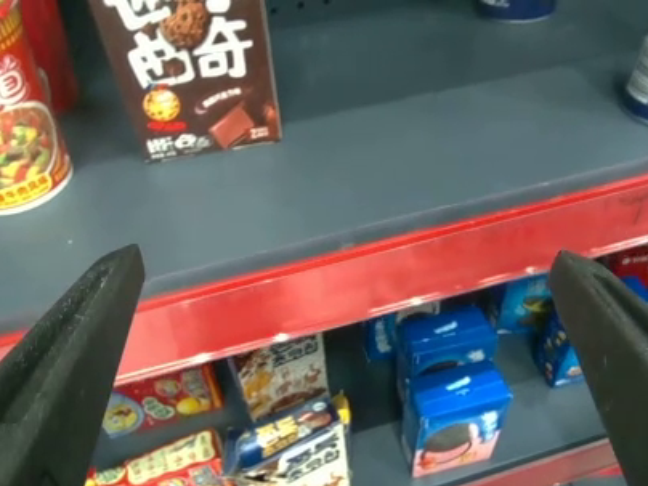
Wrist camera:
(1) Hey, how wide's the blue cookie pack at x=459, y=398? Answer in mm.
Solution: 115 millimeters, roughly.
